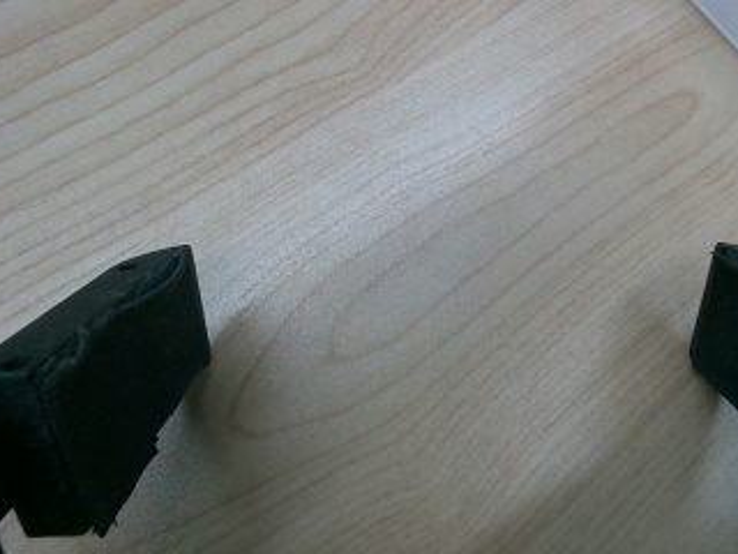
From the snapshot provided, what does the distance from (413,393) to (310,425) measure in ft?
0.064

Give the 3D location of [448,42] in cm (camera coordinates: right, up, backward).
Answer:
(2.0, 5.9, -12.4)

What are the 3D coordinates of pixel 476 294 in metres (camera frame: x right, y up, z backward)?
(0.021, -0.003, -0.098)

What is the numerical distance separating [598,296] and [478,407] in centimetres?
3.3

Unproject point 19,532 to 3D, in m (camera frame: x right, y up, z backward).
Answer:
(-0.052, -0.038, -0.080)

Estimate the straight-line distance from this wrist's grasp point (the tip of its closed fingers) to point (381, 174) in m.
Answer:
0.022

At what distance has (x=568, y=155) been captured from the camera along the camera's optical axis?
10.9 centimetres

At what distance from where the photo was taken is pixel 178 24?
0.132m

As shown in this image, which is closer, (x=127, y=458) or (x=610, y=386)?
(x=127, y=458)

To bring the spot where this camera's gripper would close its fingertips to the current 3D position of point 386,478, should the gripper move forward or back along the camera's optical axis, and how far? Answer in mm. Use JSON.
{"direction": "back", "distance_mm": 21}

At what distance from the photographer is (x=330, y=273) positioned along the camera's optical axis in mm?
102

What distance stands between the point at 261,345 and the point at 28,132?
77 millimetres

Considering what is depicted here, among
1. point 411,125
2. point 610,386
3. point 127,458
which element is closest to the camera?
point 127,458

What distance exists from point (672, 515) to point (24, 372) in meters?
0.095

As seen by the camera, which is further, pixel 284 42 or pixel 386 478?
pixel 284 42

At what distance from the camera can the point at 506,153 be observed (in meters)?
0.110

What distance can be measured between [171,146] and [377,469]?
0.083m

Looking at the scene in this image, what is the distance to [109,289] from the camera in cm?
7.3

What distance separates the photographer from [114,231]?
10.9 cm

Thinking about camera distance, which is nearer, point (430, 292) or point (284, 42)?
point (430, 292)

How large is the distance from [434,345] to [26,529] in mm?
64

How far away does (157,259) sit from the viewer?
82 millimetres

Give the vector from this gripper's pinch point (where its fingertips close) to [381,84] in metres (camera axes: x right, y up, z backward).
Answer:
(-0.012, 0.042, -0.013)

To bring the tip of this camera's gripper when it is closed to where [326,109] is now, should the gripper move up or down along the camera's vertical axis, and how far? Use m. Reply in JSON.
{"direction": "up", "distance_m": 0.034}

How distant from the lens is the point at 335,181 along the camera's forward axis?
0.110 meters

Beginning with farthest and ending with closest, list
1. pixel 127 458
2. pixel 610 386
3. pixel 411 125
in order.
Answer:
pixel 411 125 > pixel 610 386 > pixel 127 458

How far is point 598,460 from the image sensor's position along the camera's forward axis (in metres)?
0.084
